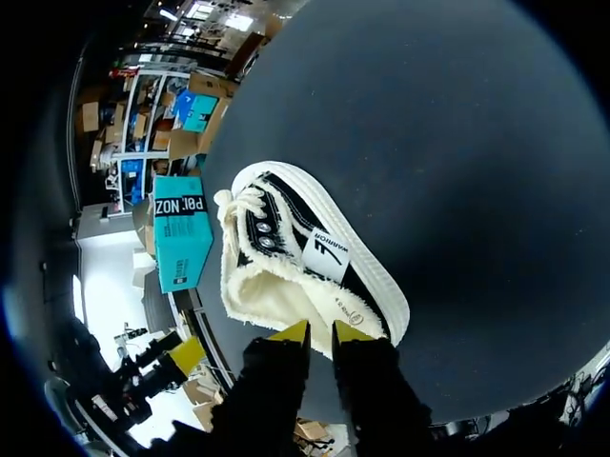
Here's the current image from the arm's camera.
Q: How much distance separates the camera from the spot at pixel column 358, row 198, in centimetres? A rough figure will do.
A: 18 cm
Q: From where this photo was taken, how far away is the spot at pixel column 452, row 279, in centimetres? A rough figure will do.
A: 13 cm
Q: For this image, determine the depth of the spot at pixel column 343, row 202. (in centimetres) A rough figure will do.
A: 19 cm
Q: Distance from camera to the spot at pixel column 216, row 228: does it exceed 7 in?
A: yes
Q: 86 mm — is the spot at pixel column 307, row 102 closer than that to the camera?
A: no
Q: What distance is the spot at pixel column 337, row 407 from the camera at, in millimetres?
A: 224 mm
